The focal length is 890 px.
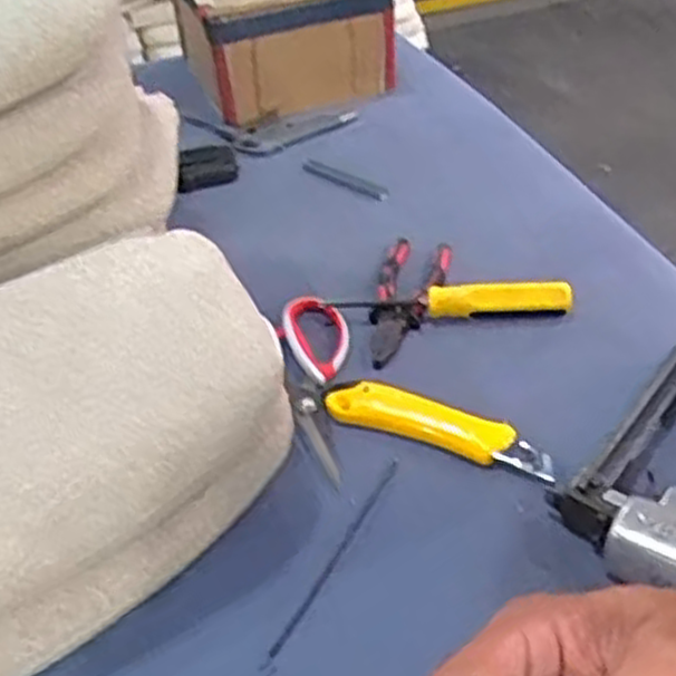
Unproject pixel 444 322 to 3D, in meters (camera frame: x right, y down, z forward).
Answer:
(0.086, -0.012, 0.712)

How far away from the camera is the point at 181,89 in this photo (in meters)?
1.160

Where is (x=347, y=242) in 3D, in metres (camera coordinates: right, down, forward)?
(0.009, -0.090, 0.829)

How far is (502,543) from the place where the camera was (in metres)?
0.553

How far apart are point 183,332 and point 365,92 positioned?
55.2 cm

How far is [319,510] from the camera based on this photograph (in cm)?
58.7

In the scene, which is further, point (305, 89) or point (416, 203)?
point (305, 89)

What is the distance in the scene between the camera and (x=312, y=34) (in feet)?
3.080

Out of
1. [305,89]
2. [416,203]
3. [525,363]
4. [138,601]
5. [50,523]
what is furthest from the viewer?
[305,89]

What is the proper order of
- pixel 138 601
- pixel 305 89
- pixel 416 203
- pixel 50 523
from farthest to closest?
pixel 305 89
pixel 416 203
pixel 138 601
pixel 50 523

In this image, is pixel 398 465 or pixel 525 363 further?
pixel 525 363

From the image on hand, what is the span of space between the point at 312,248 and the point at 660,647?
0.607 meters

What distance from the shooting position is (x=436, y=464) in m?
0.603

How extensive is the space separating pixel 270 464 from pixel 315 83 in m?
0.550

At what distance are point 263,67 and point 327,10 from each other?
3.66 inches

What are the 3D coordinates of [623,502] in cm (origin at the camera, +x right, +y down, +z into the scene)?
(17.0, 9.8, 53.0)

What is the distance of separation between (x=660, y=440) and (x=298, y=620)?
0.270 meters

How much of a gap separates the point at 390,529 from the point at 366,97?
1.912 feet

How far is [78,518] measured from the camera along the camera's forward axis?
47.3 cm

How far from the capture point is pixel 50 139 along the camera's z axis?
1.931ft

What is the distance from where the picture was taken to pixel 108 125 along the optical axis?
612mm

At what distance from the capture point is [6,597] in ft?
1.540

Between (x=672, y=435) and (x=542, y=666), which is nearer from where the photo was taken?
(x=542, y=666)
